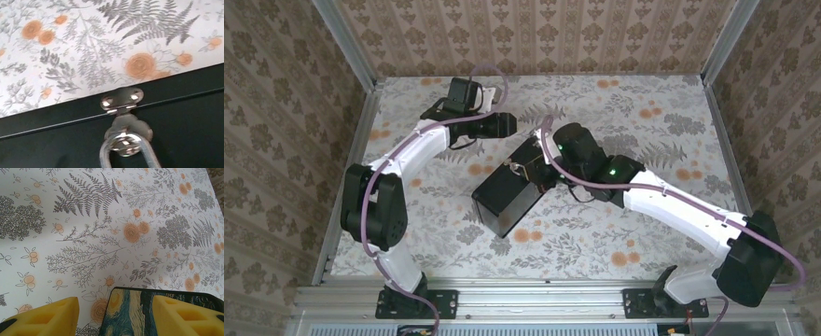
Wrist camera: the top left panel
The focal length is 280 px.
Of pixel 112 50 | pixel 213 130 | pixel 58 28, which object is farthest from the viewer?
pixel 58 28

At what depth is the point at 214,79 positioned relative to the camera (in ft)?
0.459

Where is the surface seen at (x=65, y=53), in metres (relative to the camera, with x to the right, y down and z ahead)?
(-0.072, -0.047, 0.429)

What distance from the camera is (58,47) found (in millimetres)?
440

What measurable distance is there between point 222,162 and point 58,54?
1.139 ft

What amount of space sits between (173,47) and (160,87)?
0.778 ft

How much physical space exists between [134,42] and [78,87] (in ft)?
0.332

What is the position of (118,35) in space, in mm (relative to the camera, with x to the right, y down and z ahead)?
(9, -71, 413)

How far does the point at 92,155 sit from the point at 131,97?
0.037 m

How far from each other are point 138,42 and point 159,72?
0.060 meters

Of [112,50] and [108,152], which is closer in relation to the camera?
[108,152]

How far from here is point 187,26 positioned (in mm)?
382

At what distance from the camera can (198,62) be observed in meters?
0.350

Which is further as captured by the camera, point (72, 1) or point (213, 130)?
point (72, 1)

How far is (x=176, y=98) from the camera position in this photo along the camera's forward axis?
0.141 meters

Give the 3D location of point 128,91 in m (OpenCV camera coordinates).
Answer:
(0.009, 0.004, 0.151)

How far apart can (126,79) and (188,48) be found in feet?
0.295

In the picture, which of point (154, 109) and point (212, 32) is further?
point (212, 32)

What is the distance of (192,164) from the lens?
0.125 metres

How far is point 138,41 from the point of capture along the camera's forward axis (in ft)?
1.296

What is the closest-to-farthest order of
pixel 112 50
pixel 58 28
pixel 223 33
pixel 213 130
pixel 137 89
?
pixel 213 130 < pixel 137 89 < pixel 223 33 < pixel 112 50 < pixel 58 28

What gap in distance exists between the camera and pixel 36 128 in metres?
0.161

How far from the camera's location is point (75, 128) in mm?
153
